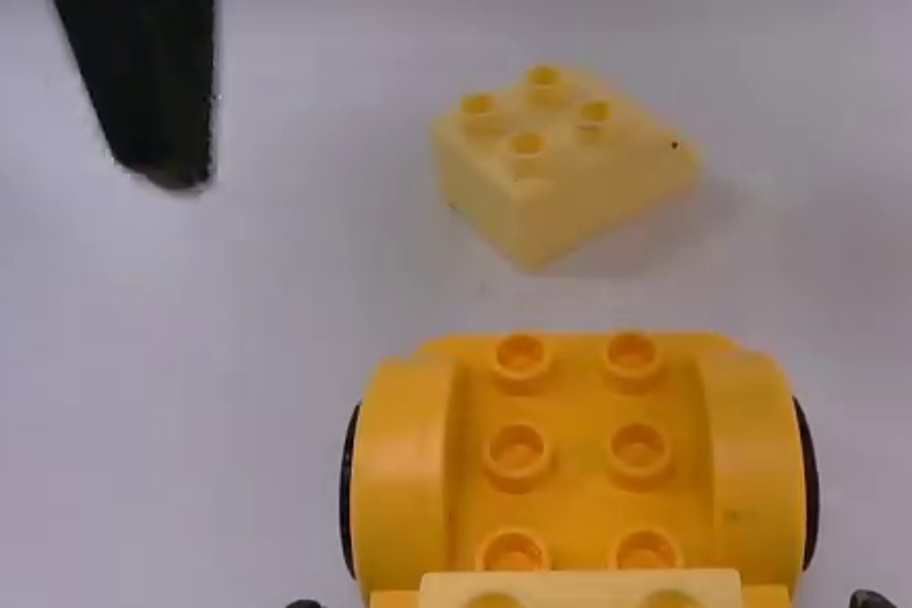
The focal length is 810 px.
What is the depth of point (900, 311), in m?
0.154
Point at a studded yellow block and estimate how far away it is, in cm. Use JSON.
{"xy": [551, 158], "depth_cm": 15.5}
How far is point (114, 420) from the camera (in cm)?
13.9
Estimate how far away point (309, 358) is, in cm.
14.8
